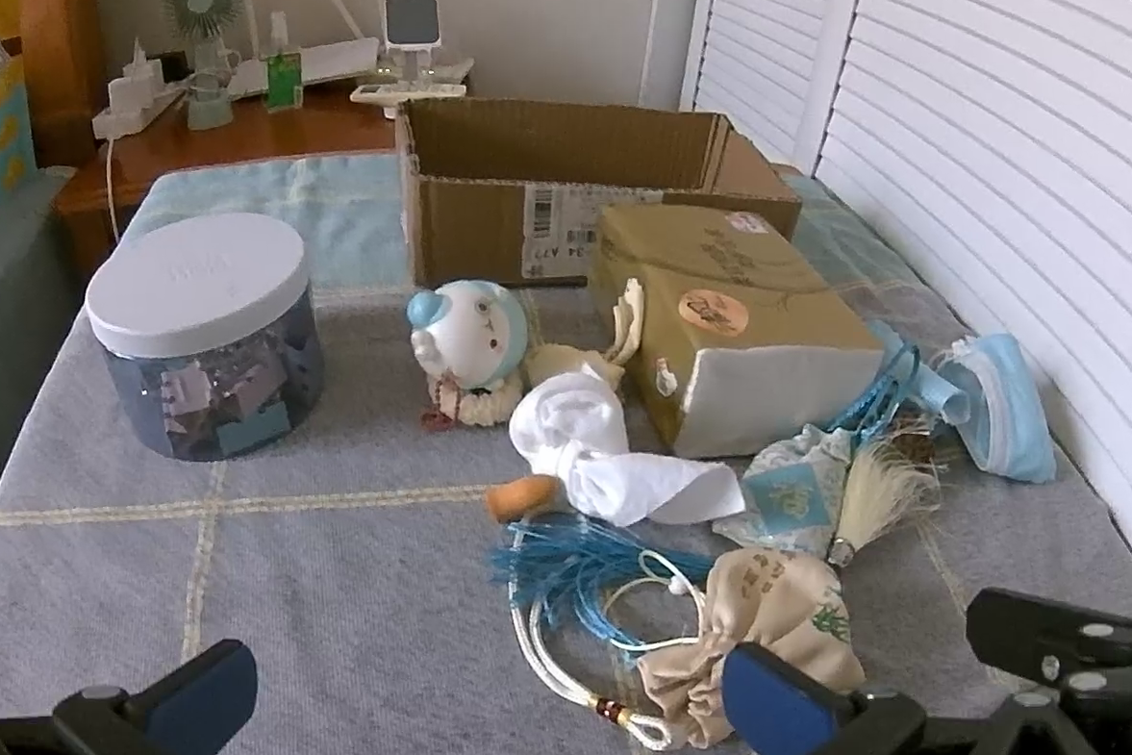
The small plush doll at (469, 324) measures 4.6 cm across.
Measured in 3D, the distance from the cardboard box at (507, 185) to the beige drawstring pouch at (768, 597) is 23.7 cm.
